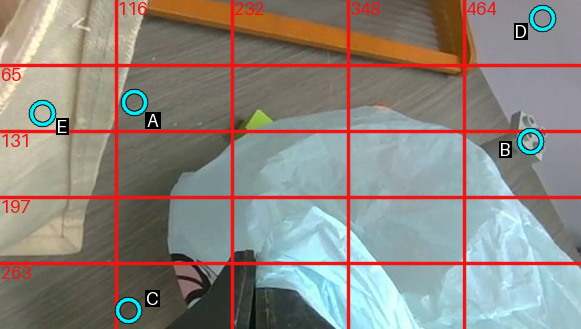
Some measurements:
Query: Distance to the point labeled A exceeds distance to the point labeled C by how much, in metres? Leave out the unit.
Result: 0.054
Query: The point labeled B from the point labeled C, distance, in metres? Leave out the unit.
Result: 0.339
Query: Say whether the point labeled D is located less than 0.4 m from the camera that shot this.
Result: No
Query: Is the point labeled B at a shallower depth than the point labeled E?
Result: No
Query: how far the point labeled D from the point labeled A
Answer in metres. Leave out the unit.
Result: 0.515
